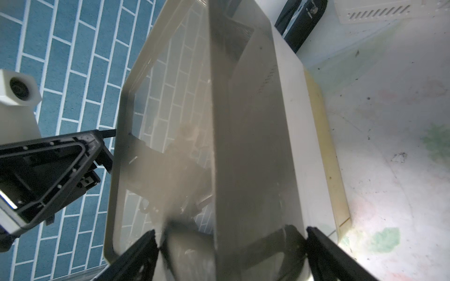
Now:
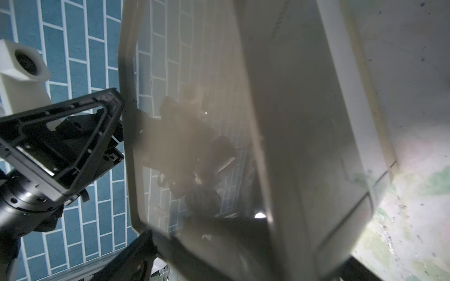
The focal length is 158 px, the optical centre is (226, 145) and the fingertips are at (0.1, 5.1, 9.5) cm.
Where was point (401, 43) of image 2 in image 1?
[354, 122]
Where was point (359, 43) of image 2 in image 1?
[325, 114]
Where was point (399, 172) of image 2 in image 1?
[352, 227]
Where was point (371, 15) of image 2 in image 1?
[334, 95]
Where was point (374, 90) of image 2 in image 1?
[335, 154]
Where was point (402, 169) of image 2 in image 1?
[354, 224]
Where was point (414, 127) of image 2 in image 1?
[363, 191]
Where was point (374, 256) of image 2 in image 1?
out of view
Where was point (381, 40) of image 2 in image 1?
[341, 116]
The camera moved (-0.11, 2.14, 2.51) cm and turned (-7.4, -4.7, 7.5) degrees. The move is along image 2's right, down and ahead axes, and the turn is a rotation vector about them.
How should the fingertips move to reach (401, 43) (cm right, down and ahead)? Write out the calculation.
Match in image 1: (354, 122)
Lens distortion: small, but non-square pixels can throw off triangulation
Depth ≈ 16.2 cm
Right of the camera ≈ 17.9 cm
Down from the camera ≈ -9.8 cm
Offset = (right, down, depth) - fingertips = (17.9, -9.8, 16.2) - (0.1, 5.1, 9.5) = (17.8, -14.9, 6.7) cm
Would closing now pinch that exact spot? no
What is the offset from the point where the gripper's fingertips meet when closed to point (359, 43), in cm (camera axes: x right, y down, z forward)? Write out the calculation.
Match in image 1: (325, 114)
Lens distortion: small, but non-square pixels can throw off triangulation
Depth ≈ 18.7 cm
Right of the camera ≈ 15.7 cm
Down from the camera ≈ -11.3 cm
Offset = (right, down, depth) - fingertips = (15.7, -11.3, 18.7) - (0.1, 5.1, 9.5) = (15.6, -16.4, 9.2) cm
Would closing now pinch that exact spot? no
